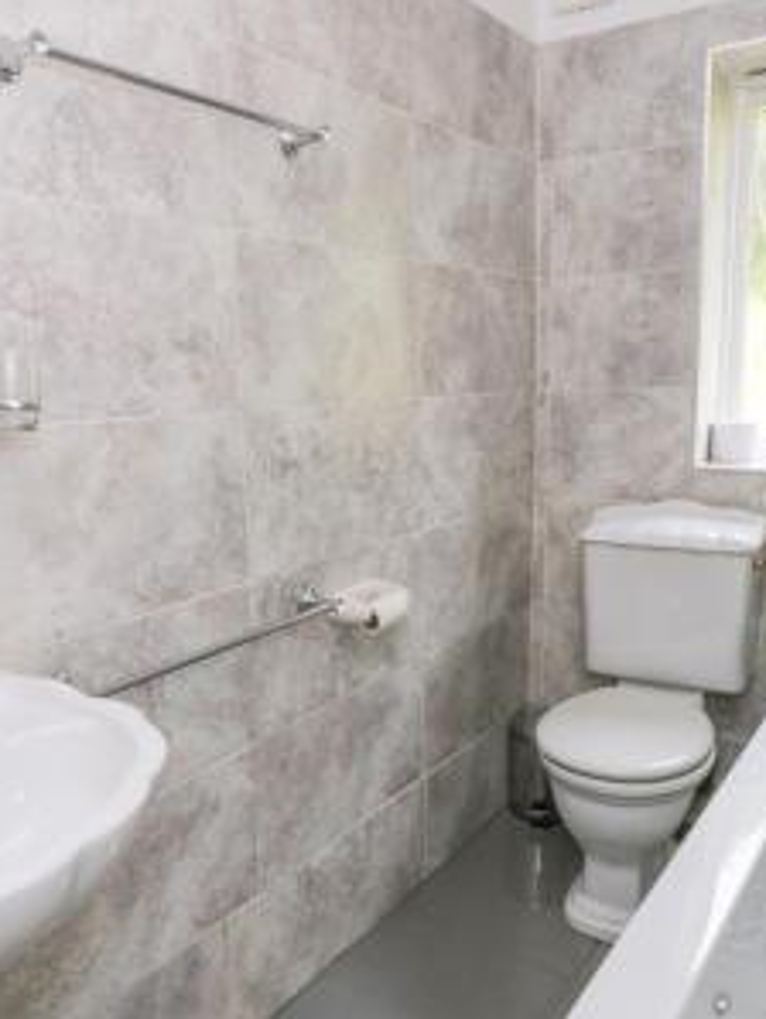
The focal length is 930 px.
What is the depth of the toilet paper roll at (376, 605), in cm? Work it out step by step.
Edge pixels: (333, 605), (410, 605)
Actual size ≈ 15.8 cm
Apparent size = 410 - 333 = 77 px
Distance = focal length · actual size / apparent size = 930 · 15.8 / 77 = 190.8 cm
